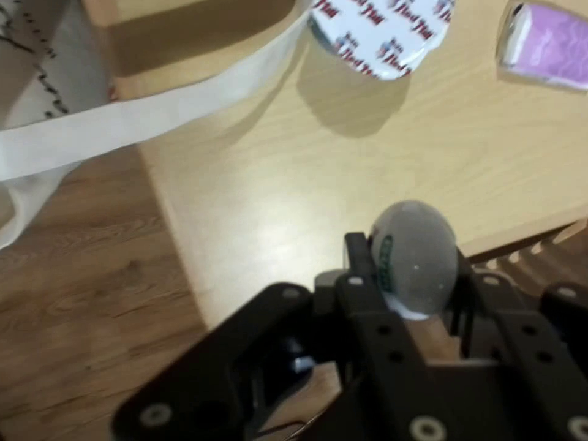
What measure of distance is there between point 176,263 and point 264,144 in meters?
0.889

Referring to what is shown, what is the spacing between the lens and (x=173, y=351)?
4.323 feet

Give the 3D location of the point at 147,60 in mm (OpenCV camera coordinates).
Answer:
(-112, -122, 352)

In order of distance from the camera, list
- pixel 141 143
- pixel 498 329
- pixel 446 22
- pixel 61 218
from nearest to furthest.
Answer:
1. pixel 498 329
2. pixel 446 22
3. pixel 141 143
4. pixel 61 218

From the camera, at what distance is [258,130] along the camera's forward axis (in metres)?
0.389

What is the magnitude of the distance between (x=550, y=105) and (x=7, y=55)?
0.485m

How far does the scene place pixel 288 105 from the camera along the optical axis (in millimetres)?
387

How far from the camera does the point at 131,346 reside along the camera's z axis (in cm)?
127.7

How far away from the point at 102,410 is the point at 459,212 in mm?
1263

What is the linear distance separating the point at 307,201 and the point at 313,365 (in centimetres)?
30.4

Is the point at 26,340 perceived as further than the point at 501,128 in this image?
Yes

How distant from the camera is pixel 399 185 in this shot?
43.7cm

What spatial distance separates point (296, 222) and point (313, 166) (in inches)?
2.15

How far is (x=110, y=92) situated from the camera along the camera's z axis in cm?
45.3

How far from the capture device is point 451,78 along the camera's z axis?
1.349 feet

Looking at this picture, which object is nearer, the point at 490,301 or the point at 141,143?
the point at 490,301

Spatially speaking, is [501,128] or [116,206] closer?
[501,128]

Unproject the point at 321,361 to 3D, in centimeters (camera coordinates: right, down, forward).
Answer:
(0.8, 3.9, 12.2)

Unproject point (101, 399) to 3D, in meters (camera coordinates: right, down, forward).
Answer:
(-0.549, 0.513, 1.320)

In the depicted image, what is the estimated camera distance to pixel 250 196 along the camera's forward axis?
0.407 metres

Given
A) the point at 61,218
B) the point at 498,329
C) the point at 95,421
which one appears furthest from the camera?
the point at 95,421

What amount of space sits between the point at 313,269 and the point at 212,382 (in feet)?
1.180

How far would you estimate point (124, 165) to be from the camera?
1096mm
